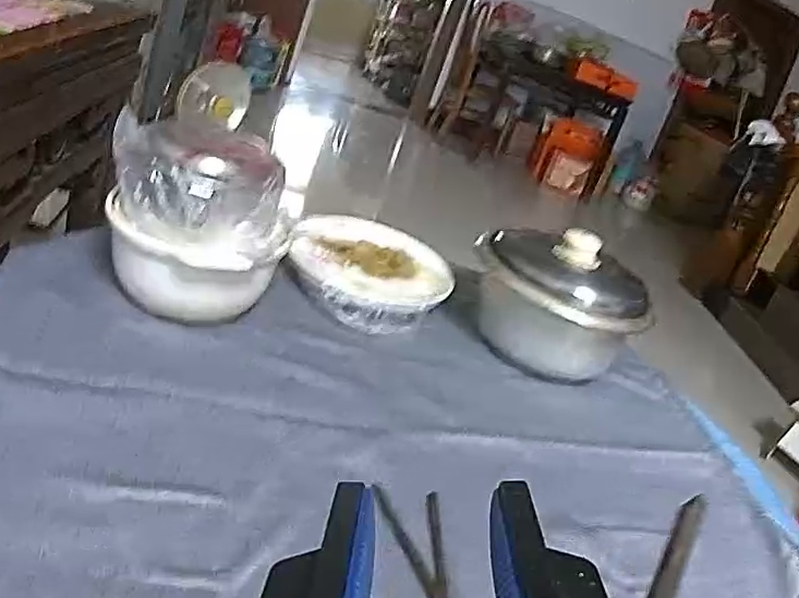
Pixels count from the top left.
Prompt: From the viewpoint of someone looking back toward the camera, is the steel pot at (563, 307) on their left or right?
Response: left

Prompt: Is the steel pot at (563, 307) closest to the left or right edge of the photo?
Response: right

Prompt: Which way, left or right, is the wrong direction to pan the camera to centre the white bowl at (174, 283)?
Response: right

